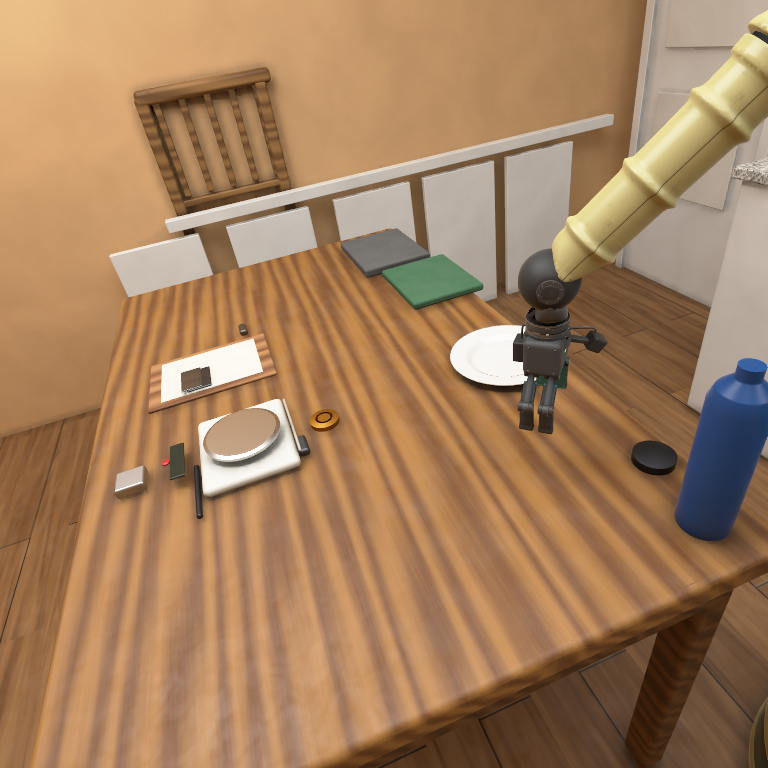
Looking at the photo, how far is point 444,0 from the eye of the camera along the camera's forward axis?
2208 millimetres

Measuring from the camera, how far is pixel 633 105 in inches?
108.35

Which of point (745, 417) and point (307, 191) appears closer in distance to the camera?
point (745, 417)

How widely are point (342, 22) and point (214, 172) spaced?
814 mm

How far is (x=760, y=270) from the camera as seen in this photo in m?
1.558

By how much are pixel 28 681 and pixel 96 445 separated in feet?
3.028

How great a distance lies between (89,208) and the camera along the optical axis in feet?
7.105

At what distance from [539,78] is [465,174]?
0.590m

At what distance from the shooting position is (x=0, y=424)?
250.4 cm

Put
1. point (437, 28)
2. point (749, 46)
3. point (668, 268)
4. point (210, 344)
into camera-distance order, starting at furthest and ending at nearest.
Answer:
1. point (668, 268)
2. point (437, 28)
3. point (210, 344)
4. point (749, 46)

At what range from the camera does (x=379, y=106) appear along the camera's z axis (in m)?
2.337

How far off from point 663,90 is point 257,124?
6.194ft

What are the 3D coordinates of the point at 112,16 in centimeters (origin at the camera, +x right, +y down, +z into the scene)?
(-99.2, -134.2, 188.2)

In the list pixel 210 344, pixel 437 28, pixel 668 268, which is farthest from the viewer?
pixel 668 268

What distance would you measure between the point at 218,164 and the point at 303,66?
543 millimetres

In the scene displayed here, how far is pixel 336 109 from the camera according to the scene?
228.5 centimetres

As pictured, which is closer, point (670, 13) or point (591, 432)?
point (591, 432)

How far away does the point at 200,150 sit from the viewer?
7.094ft

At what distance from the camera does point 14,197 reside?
2.061m

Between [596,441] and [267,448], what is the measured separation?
59.6cm

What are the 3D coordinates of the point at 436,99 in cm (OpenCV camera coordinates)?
(24.5, -132.8, 240.4)

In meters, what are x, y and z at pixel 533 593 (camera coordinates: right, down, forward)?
(0.199, 0.280, 0.687)

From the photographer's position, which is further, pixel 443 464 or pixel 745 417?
pixel 443 464
